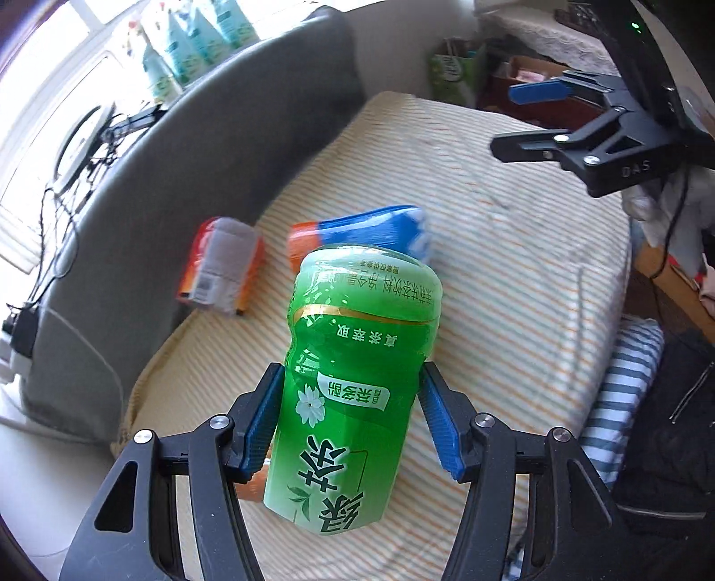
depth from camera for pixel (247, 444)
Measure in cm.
6.8 centimeters.

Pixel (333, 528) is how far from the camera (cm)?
8.3 centimeters.

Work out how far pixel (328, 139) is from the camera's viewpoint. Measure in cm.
43.3 centimeters.

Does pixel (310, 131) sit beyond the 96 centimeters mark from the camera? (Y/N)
N.

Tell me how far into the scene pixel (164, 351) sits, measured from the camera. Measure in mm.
330 millimeters.

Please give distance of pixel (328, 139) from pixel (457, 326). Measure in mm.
391 millimeters.

